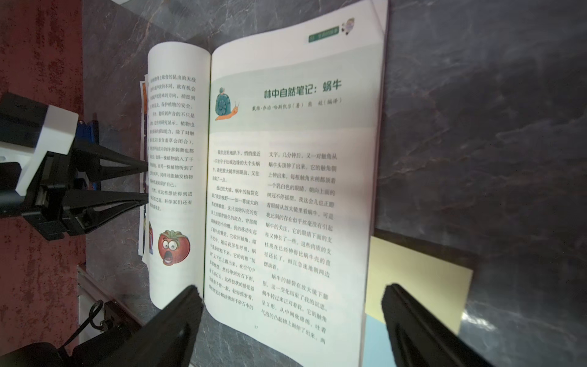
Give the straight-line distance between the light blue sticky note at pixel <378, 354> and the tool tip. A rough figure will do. Around 4 inches.
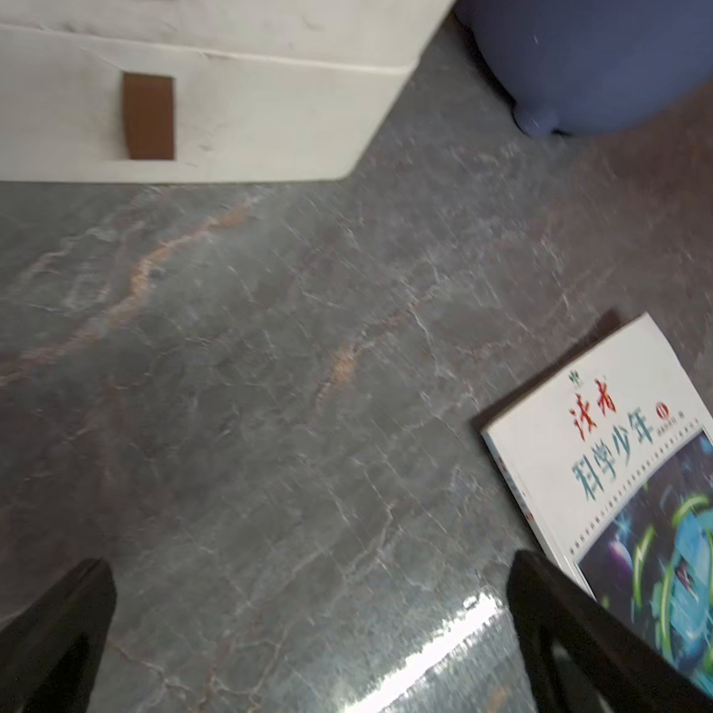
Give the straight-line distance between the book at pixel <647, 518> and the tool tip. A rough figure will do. Around 11 inches.
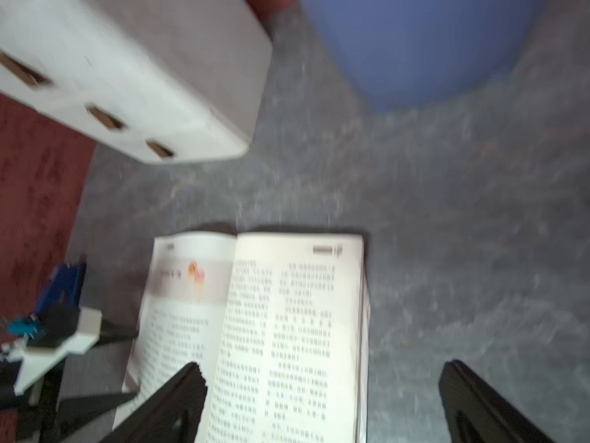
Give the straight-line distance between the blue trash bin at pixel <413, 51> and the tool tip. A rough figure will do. Around 9 inches.
